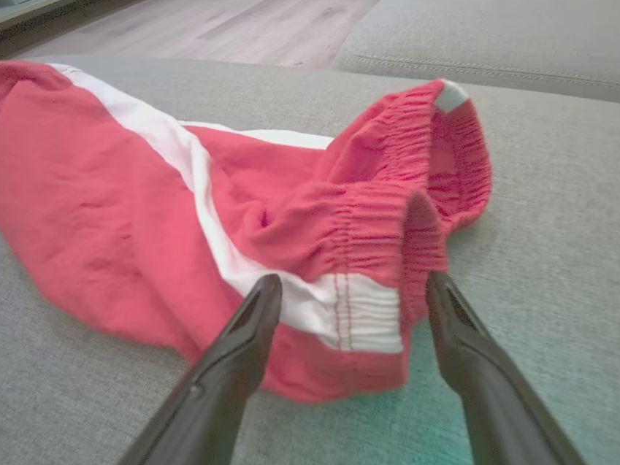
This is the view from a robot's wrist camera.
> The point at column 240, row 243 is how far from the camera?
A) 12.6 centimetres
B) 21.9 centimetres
A)
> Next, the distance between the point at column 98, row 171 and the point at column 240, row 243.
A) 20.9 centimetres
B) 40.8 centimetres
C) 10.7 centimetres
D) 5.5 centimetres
C)
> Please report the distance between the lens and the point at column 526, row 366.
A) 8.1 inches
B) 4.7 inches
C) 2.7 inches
B)
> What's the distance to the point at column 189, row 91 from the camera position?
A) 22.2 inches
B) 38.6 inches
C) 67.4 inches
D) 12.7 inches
D)
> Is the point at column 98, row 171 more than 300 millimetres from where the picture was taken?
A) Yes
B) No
B)
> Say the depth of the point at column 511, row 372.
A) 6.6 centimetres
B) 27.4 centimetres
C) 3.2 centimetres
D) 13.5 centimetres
A)
